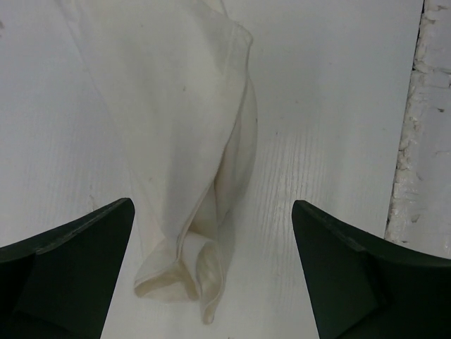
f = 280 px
Q: The cloth at column 166, row 60: nearer than 90 millimeters to the end effector's fingertips? Write 1 for yes and 0 for no.
A: 0
